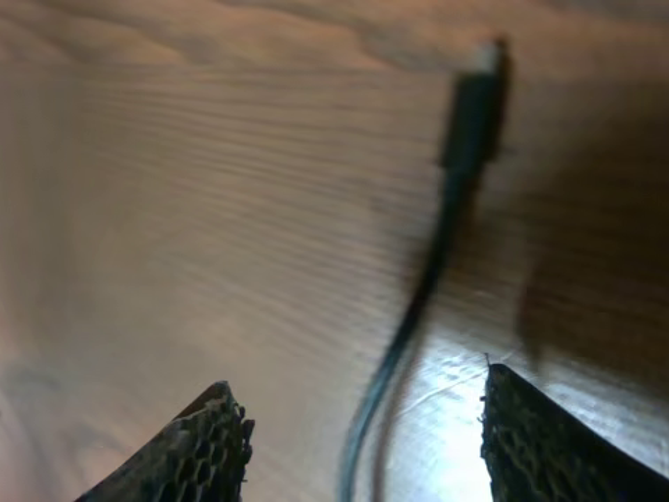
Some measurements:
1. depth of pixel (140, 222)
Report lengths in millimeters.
199 mm.
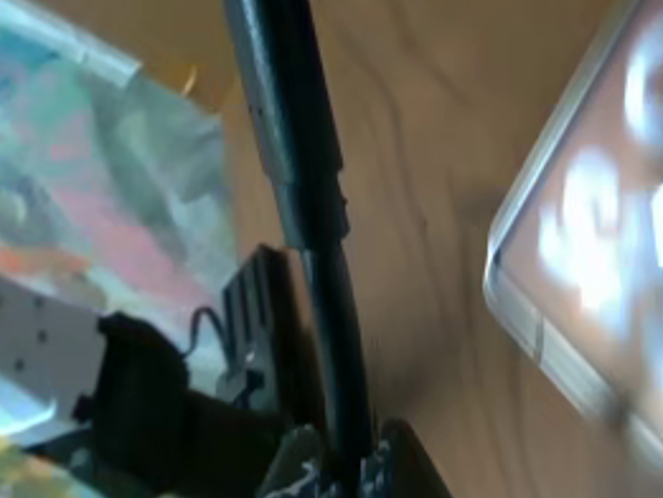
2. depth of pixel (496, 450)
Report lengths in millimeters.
400 mm.
